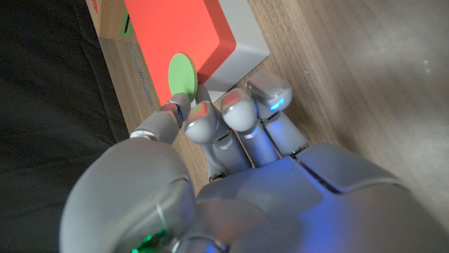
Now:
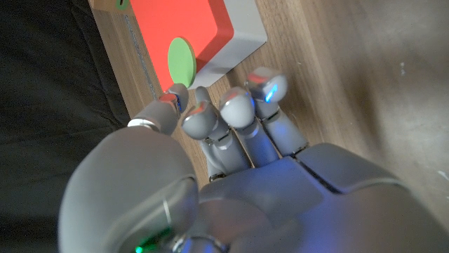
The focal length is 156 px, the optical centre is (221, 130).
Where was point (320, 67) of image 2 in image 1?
[330, 73]
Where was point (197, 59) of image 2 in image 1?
[198, 73]
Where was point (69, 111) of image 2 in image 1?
[70, 137]
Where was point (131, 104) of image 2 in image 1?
[133, 127]
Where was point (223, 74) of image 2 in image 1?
[225, 92]
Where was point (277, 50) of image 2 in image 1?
[281, 61]
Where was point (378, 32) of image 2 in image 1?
[391, 32]
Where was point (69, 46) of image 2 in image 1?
[75, 75]
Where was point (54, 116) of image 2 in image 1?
[55, 143]
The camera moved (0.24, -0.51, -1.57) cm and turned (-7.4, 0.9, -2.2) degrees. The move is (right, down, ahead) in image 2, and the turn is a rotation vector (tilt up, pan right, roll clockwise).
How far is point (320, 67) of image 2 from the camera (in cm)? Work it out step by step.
Same point in image 1: (330, 73)
Lens distortion: small, but non-square pixels can throw off triangulation
Depth by eye ≈ 15.6 cm
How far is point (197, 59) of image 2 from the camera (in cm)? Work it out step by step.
Same point in image 1: (198, 73)
Lens distortion: small, but non-square pixels can throw off triangulation
Depth by eye ≈ 16.2 cm
